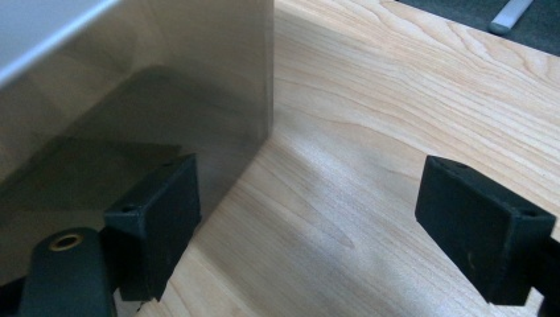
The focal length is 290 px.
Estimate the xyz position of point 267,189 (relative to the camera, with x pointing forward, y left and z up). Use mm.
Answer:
(159, 7, -17)

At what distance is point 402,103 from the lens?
18.2 cm

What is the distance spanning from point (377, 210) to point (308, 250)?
41 mm

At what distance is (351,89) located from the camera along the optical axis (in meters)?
0.19

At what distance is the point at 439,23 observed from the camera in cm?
21.8

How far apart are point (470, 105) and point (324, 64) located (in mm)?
98

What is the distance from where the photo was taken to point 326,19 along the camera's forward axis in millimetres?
233

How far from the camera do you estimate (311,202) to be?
6.01 inches

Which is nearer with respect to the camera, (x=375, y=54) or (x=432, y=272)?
(x=432, y=272)

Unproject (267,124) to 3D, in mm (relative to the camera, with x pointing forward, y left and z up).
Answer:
(174, 7, 20)

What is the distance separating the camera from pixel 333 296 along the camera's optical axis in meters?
0.13

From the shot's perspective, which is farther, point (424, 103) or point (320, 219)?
point (424, 103)

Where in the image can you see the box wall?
[134, 111]

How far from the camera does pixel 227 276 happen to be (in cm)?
13.7

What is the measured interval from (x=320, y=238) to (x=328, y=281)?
20 mm

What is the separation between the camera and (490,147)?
0.16 metres

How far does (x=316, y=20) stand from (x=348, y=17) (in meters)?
0.03
